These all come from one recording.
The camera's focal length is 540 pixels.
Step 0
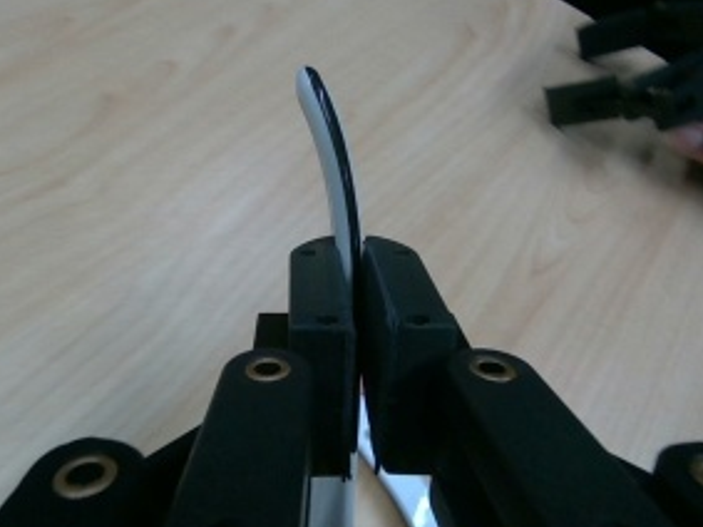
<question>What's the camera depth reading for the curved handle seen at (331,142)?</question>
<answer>11.1 cm</answer>
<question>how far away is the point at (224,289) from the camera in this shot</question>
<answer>23.2 cm</answer>
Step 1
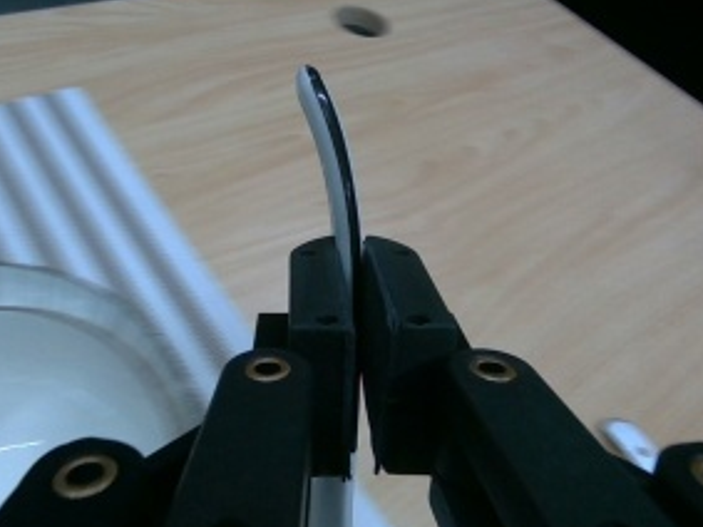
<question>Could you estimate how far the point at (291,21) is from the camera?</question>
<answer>44.3 cm</answer>
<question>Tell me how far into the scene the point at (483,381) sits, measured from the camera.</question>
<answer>7.3 cm</answer>
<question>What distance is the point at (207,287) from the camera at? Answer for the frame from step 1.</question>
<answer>27.3 cm</answer>
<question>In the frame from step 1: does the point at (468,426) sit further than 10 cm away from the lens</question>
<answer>no</answer>
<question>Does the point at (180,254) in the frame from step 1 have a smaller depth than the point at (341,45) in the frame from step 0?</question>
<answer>yes</answer>
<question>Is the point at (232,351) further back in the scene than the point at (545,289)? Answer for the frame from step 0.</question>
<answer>no</answer>
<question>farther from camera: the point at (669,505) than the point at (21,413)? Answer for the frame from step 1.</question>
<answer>no</answer>
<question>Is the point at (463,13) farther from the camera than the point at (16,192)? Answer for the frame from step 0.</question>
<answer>yes</answer>
